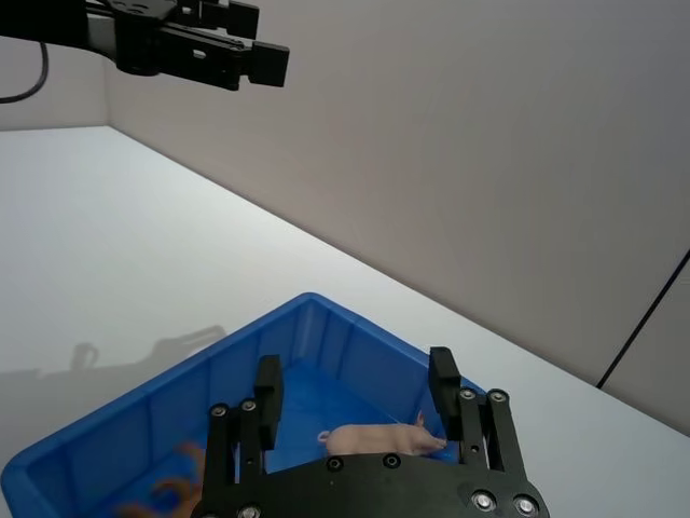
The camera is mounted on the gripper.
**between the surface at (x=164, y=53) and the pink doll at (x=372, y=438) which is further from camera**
pink doll at (x=372, y=438)

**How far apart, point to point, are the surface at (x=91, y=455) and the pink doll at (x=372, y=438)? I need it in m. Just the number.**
0.174

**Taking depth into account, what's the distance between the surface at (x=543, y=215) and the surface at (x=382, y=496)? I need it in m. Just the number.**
0.402

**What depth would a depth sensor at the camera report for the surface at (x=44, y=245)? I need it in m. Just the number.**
0.485

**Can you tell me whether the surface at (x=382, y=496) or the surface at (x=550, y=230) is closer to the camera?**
surface at (x=382, y=496)

